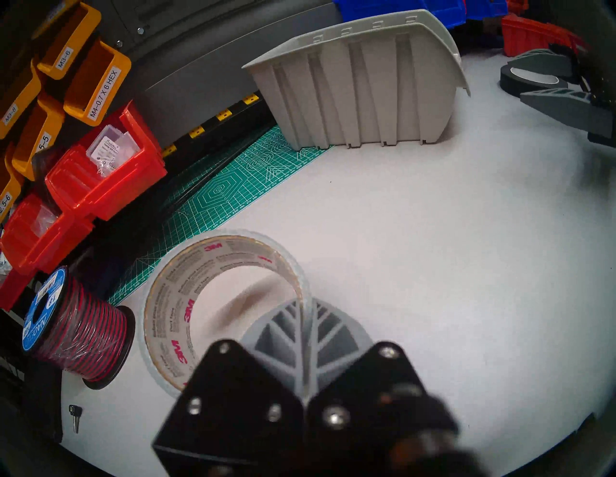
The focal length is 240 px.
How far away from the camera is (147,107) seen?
28.2 centimetres

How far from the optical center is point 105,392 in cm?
17.8

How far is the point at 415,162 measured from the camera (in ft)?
0.77

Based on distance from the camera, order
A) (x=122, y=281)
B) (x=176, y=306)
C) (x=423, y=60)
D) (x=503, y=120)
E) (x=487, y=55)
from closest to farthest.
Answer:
(x=176, y=306), (x=423, y=60), (x=503, y=120), (x=122, y=281), (x=487, y=55)

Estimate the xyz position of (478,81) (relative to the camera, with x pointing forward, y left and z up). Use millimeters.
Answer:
(313, -276, 256)

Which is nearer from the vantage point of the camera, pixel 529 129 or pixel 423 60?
pixel 423 60

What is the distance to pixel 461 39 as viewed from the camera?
0.43 metres

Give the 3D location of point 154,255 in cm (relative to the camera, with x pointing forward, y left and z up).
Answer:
(28.8, 19.9, -2.0)

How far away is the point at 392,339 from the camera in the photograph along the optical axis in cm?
14.0

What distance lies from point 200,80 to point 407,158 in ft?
0.98

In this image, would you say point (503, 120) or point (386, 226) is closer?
point (386, 226)

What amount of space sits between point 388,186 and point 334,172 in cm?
7.0

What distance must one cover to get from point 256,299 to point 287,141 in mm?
227

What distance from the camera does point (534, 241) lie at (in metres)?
0.14

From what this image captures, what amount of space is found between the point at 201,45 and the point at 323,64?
0.23m

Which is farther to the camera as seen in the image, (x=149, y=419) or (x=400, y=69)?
(x=400, y=69)

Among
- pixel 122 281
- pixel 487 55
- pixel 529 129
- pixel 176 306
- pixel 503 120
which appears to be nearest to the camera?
pixel 176 306

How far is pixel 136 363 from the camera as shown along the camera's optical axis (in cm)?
19.0

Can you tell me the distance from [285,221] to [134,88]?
30.8 centimetres

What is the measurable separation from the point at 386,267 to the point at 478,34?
0.64m

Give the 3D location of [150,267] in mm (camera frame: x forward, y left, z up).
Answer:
(275, 197, -35)

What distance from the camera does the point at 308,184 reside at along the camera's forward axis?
274 millimetres

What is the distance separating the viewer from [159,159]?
8.39 inches
